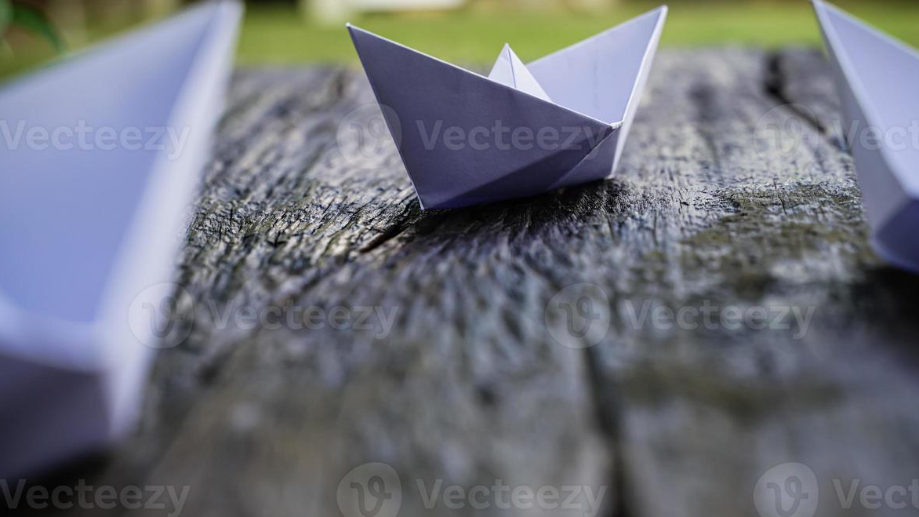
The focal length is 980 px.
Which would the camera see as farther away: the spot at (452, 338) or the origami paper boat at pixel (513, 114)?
origami paper boat at pixel (513, 114)
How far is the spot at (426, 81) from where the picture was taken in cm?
29.7
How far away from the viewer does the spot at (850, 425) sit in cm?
20.2
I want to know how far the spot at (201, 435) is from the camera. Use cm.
20.5
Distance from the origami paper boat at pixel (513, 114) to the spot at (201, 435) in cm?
14.5
